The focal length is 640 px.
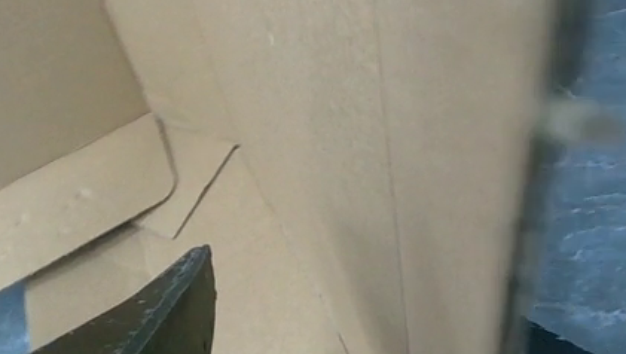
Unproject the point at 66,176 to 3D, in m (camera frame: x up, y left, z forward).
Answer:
(0.000, 0.118, 0.307)

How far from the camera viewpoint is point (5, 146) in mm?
292

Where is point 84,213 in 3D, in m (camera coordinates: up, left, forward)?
(-0.017, 0.108, 0.305)

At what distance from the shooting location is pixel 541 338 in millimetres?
91

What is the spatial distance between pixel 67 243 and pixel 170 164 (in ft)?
0.197

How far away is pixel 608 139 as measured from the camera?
251mm

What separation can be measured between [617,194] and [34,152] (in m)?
0.252

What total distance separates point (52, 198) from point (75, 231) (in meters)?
0.019

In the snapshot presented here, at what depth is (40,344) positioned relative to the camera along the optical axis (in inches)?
11.70

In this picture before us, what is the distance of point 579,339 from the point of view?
0.710ft

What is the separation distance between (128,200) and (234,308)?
0.267 feet

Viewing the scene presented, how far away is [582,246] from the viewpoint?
233mm

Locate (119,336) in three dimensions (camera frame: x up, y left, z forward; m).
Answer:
(-0.023, 0.027, 0.091)

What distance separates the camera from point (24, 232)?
0.977ft

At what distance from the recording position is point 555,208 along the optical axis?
0.244 m

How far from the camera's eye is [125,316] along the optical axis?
10.1cm
